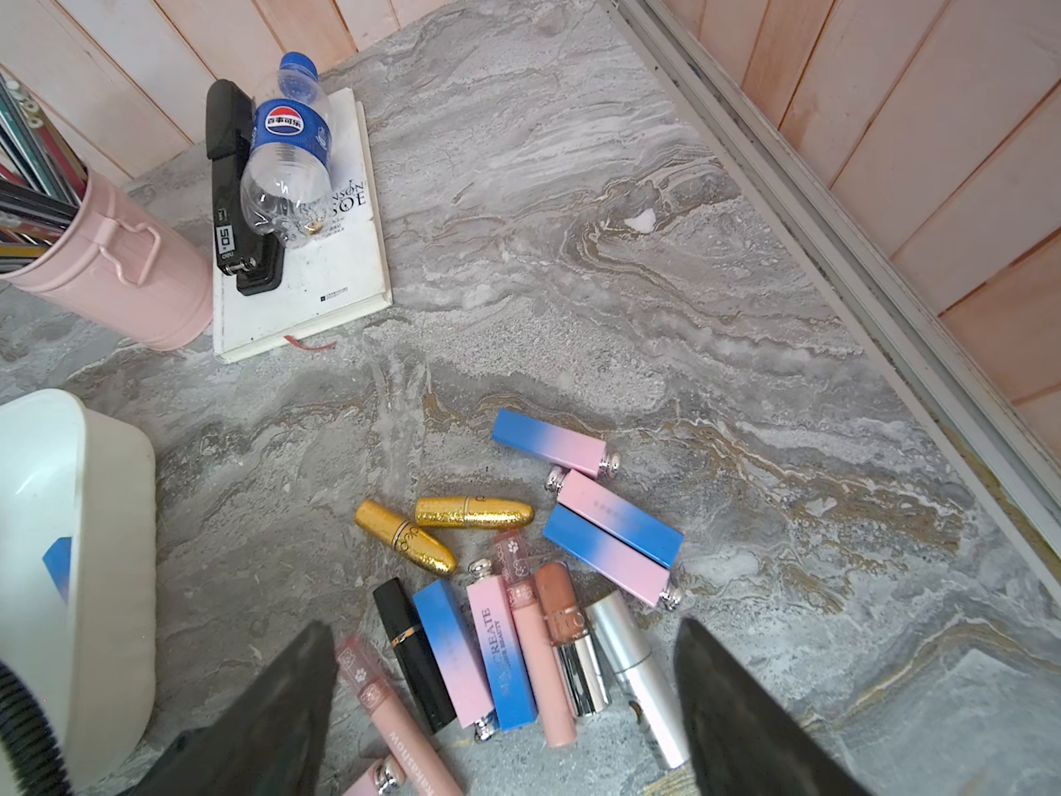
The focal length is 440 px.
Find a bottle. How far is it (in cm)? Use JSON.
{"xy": [286, 189], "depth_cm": 32.2}
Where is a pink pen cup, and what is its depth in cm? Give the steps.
Pixel: (123, 272)
Edges: (87, 318), (138, 206)
Span in the image = √((138 − 87)² + (318 − 206)²) = 123 px
True span ≈ 8.6 cm
Distance from the camera = focal length × true span ÷ span in the image = 440 × 8.6 ÷ 123 = 30.8 cm
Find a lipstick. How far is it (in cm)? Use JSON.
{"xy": [401, 620], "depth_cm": 26.5}
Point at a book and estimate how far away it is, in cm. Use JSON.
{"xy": [335, 288], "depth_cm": 35.0}
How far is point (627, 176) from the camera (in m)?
0.345
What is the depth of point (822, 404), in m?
0.267
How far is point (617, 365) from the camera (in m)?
0.301
